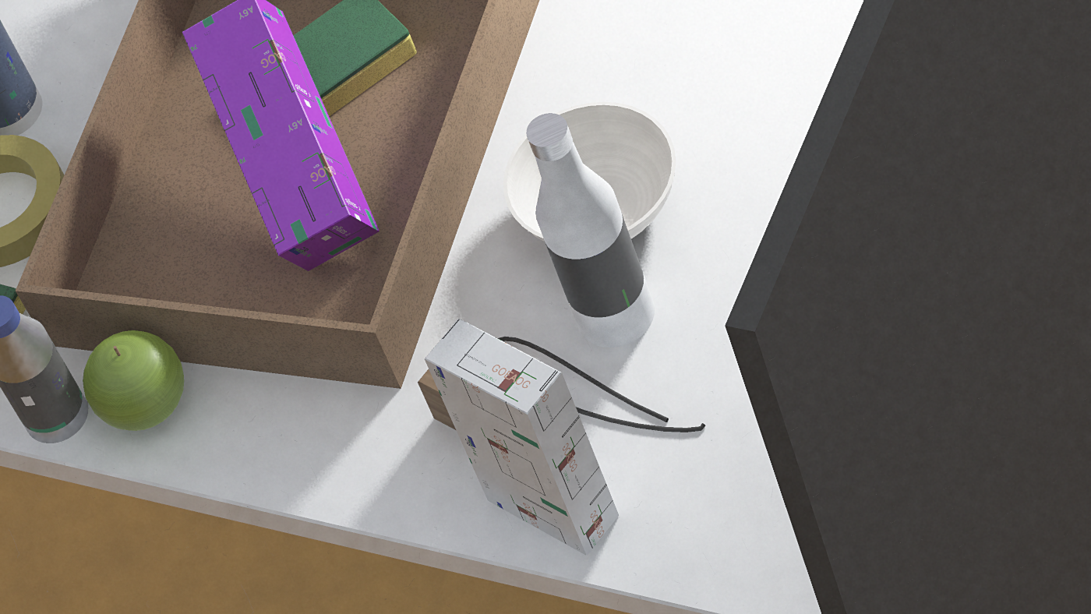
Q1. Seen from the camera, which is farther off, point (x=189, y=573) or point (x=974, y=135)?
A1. Depth comparison of point (x=189, y=573) and point (x=974, y=135): the farther is point (x=189, y=573).

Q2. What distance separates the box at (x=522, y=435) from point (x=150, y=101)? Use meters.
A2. The segment joining the box at (x=522, y=435) and point (x=150, y=101) has a length of 0.60 metres.

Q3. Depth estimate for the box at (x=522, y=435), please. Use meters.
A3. The camera depth at the box at (x=522, y=435) is 2.72 metres.

